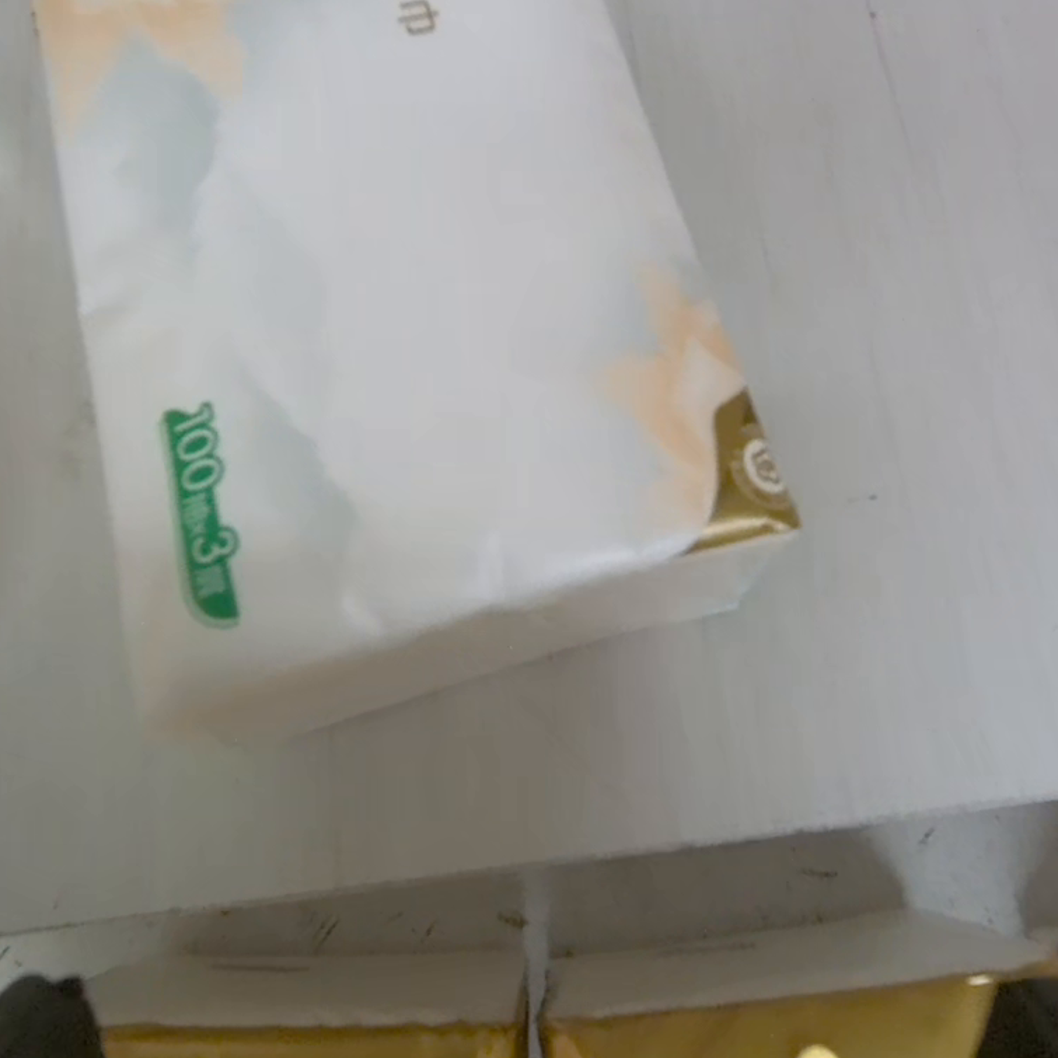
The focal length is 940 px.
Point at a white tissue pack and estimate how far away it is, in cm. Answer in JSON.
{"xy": [437, 451], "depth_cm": 11.9}
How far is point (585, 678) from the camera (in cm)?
16.5
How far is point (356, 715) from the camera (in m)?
0.16
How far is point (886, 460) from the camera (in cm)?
17.6
